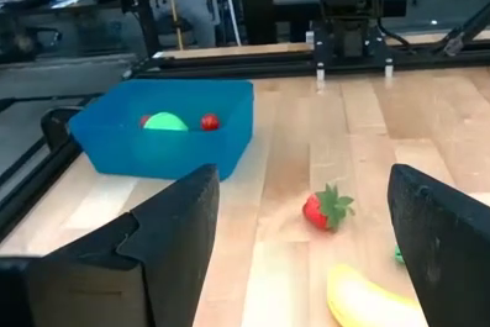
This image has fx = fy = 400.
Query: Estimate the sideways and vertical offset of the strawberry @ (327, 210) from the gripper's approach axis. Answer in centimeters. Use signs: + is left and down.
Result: -3.7, 13.4
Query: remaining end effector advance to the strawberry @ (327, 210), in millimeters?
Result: 188
